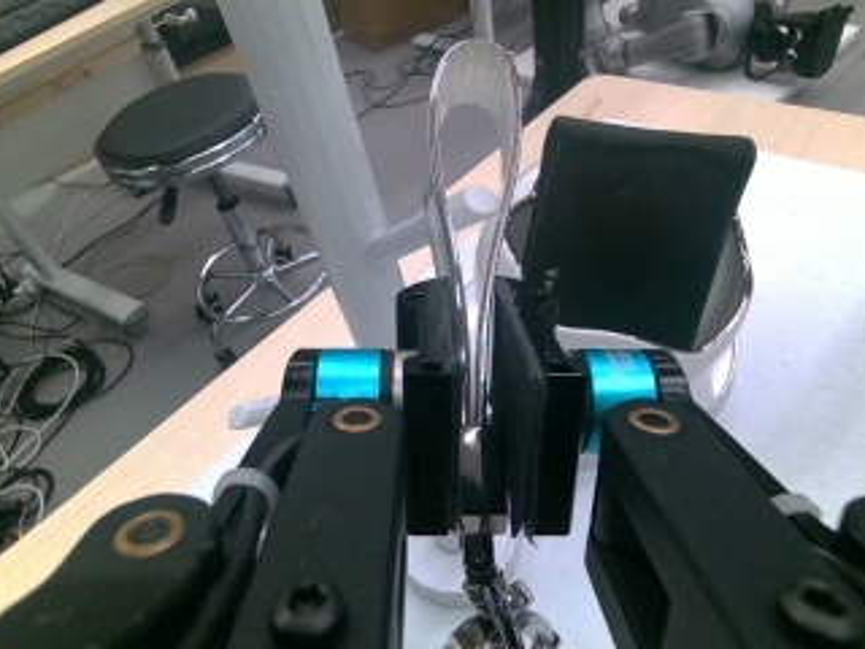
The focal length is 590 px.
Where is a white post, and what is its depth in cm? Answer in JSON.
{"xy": [306, 150], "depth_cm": 14.2}
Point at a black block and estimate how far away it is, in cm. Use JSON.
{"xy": [636, 231], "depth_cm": 26.7}
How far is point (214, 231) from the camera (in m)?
1.698
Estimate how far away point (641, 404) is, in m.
0.079
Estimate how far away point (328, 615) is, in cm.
4.7
